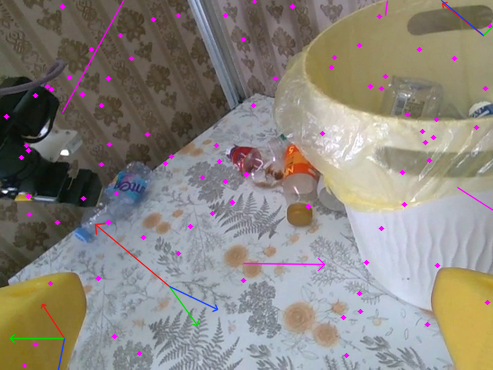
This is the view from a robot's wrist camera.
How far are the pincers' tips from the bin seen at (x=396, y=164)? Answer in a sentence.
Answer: The distance separating the bin seen at (x=396, y=164) from the fingertips is 201 mm.
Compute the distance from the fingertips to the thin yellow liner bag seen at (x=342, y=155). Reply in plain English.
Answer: Distance from the fingertips to the thin yellow liner bag seen at (x=342, y=155): 203 mm.
